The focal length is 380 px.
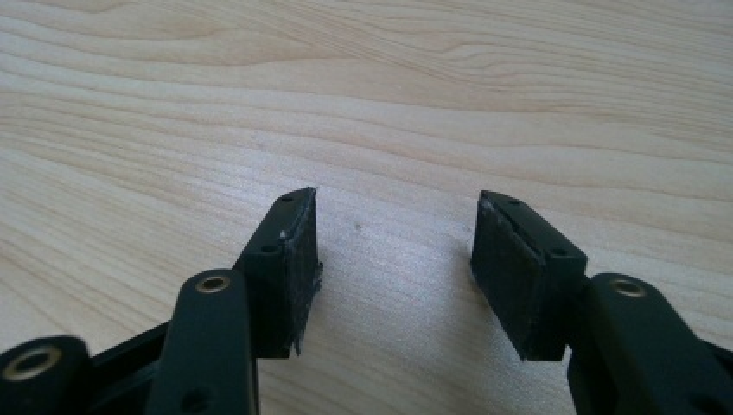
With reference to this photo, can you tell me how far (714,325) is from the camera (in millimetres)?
103

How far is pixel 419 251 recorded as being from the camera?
0.372ft

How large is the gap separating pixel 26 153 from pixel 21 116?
0.02 meters

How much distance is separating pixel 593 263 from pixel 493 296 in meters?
0.05

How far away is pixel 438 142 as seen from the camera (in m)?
0.13

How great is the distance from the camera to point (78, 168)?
5.00 inches

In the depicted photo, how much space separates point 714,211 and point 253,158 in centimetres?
15.4

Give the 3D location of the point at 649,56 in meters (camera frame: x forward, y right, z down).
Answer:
(0.161, 0.122, -0.065)

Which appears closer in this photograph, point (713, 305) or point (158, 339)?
point (158, 339)

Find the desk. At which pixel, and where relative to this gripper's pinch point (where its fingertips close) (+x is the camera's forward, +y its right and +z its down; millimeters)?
[433, 104], offset (31, 17, -46)

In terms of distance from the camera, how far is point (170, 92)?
0.14 meters

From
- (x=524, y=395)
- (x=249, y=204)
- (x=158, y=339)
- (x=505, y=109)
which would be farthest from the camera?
(x=505, y=109)

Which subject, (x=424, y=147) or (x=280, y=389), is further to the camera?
(x=424, y=147)

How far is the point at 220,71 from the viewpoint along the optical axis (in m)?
0.15

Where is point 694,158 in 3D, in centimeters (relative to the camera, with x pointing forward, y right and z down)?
(13.3, 11.7, -1.7)

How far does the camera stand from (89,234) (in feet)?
0.38

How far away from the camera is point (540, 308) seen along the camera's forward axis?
69 millimetres

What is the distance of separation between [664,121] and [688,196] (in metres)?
0.03
